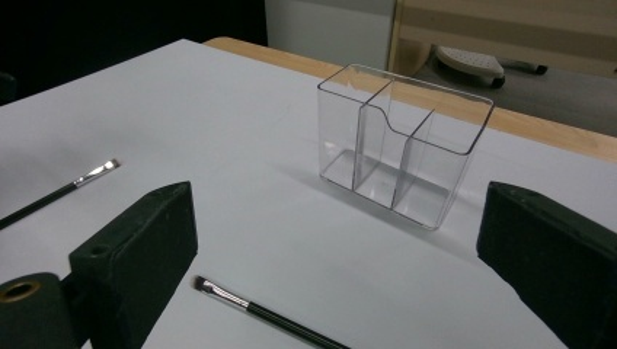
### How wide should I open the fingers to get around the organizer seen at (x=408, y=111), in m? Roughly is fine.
0.12 m wide.

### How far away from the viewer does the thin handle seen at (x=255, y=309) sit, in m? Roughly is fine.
Estimated at 0.22 m.

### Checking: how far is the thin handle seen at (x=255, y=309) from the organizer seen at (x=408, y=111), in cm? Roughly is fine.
Roughly 21 cm.

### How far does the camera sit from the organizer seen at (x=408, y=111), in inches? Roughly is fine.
I'd estimate 11 in.

